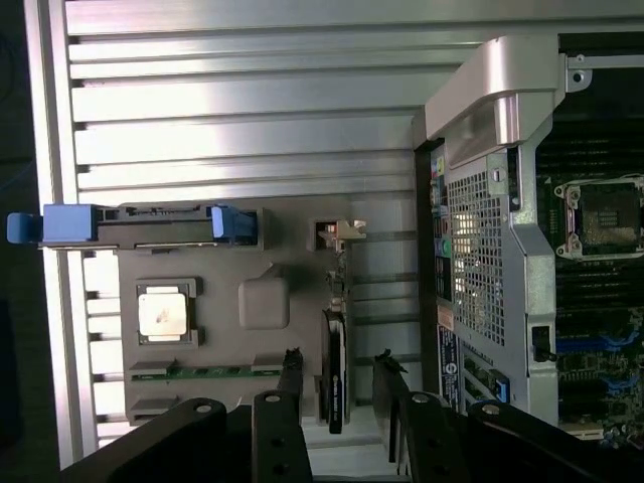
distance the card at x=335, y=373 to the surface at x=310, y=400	9.6 centimeters
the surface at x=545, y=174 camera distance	36.3 centimeters
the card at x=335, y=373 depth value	30.1 centimeters
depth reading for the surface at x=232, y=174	37.4 centimeters
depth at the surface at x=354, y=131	37.5 centimeters
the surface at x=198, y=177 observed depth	37.3 centimeters
